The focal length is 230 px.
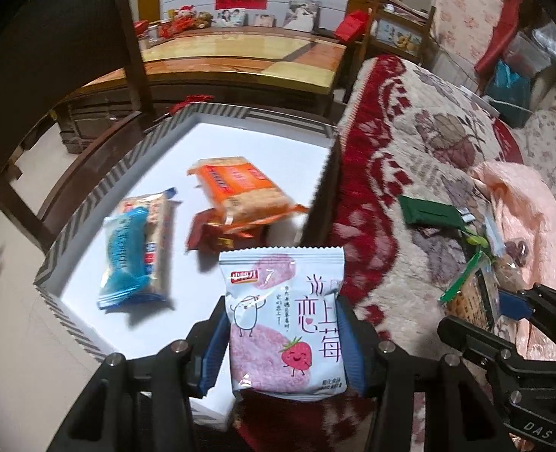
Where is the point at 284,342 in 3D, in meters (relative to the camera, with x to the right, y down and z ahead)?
(0.003, 0.051, 0.093)

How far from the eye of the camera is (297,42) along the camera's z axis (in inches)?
31.14

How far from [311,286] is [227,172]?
0.147m

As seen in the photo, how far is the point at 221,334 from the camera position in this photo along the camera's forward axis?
0.090 metres

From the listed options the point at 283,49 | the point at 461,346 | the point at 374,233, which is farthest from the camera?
the point at 283,49

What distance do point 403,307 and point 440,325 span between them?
9.6 centimetres

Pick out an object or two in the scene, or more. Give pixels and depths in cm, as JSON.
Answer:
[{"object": "orange packet", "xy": [240, 189], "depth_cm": 18.9}, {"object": "pale blue strawberry snack packet", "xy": [285, 321], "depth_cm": 9.6}]

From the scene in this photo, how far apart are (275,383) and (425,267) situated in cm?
20.0

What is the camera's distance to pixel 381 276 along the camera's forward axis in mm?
211

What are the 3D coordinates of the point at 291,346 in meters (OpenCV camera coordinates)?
(0.006, 0.053, 0.092)

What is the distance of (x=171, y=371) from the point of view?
6.0cm

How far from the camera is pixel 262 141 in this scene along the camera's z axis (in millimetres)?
302

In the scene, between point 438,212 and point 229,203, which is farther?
point 438,212

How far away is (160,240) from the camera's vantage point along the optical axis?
18.5 centimetres

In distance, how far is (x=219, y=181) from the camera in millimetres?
195

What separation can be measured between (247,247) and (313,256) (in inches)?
3.06

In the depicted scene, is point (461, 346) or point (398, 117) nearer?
point (461, 346)

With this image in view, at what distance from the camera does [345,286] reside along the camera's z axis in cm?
21.1
